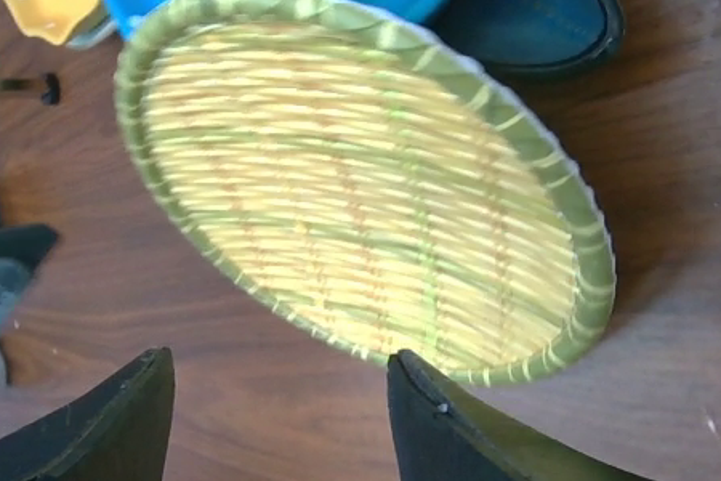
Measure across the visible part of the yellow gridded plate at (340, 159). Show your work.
True size ≈ 16.2 cm
Edges: (135, 34), (599, 331)
Size in the image = √((599 − 135)² + (331 − 34)²) = 551 px
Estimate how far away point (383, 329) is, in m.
0.270
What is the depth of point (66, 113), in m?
0.461
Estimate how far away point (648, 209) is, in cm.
19.5
